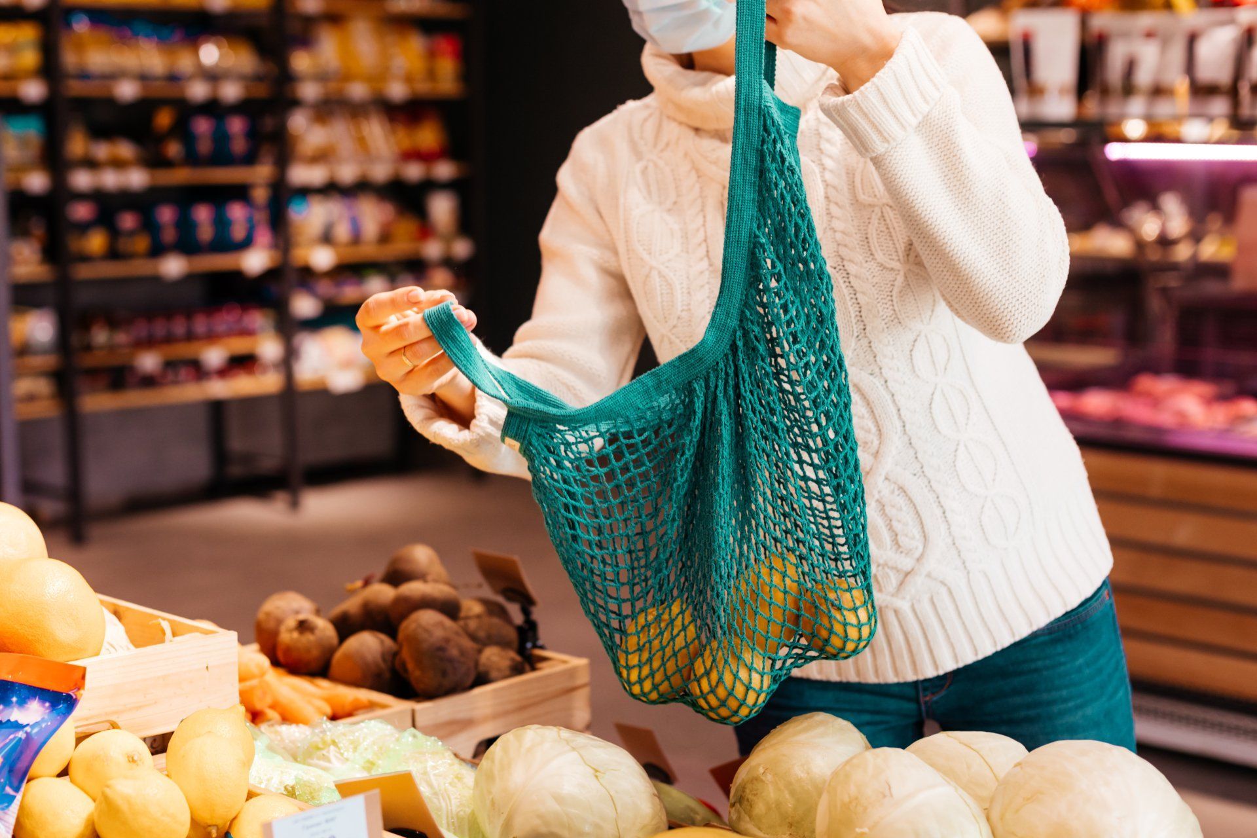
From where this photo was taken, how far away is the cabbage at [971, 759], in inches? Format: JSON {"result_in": 76.0}
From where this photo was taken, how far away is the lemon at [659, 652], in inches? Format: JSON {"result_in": 80.8}
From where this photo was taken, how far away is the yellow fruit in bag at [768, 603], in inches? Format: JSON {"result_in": 79.5}
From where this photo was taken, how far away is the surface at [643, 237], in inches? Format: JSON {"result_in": 88.8}
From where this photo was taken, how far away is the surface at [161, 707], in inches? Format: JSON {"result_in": 82.9}
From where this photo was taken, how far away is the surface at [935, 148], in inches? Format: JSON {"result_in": 78.0}
